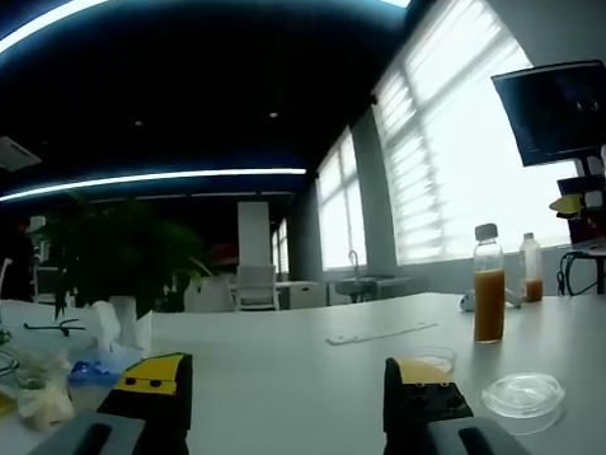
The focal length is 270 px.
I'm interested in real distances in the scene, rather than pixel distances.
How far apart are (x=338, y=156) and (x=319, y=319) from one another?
3.224m

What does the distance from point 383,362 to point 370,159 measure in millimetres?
2619

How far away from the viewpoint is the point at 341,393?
0.296 m

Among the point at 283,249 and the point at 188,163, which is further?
the point at 283,249

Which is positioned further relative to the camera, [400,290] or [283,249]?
[283,249]

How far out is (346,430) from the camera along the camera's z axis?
20.6cm

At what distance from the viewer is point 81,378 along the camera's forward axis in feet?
0.574

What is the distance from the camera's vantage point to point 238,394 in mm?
297

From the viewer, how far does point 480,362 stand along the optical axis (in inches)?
11.99

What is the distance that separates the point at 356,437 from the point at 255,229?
5.481m

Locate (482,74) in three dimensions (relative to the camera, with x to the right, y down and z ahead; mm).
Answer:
(1148, -974, 1206)

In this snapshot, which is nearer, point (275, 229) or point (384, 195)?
point (384, 195)

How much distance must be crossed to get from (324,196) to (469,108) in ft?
10.206

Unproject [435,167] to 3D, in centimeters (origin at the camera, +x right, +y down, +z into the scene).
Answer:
(99.1, -45.7, 180.4)

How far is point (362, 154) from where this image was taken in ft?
9.575

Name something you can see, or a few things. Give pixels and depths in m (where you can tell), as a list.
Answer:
- white tabletop (285, 370): 0.394 m
- Petri dish (524, 395)

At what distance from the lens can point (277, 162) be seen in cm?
418.7

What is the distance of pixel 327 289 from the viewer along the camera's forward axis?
2940 mm
